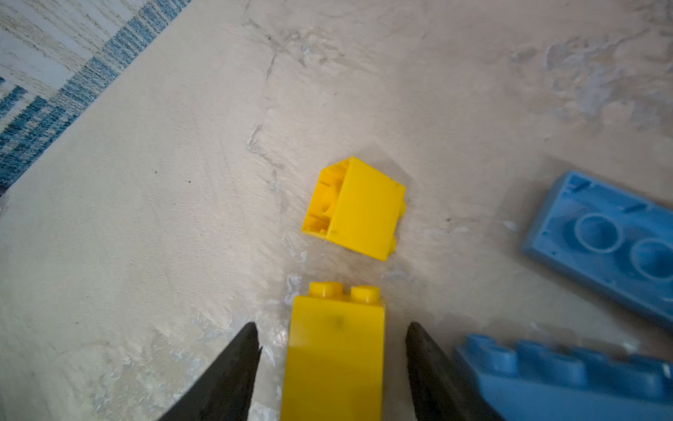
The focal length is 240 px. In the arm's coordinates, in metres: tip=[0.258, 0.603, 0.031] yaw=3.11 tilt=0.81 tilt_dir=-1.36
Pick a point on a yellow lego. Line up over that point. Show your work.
Yellow lego: at (335, 357)
Going straight down, the gripper lands at: (333, 343)
Gap right in the picture ≈ 0.005 m
Gap up in the picture ≈ -0.001 m
Picture right, in the arm's axes = (cos(yaw), sin(yaw)) = (cos(3.11), sin(3.11)) = (-1.000, 0.032)
Picture up, in the arm's axes = (-sin(yaw), cos(yaw)) = (-0.032, -1.000)
Move = gap right * picture right + gap up * picture up = 0.005 * (-1.000, 0.032) + (-0.001) * (-0.032, -1.000) = (-0.005, 0.001) m
Target = tip + move = (0.258, 0.603) + (-0.005, 0.001) = (0.253, 0.604) m
Distance to move = sqrt((-0.005)^2 + 0.001^2) = 0.005 m
Lined up to begin with (within 0.02 m)? 0.005 < 0.02, so yes
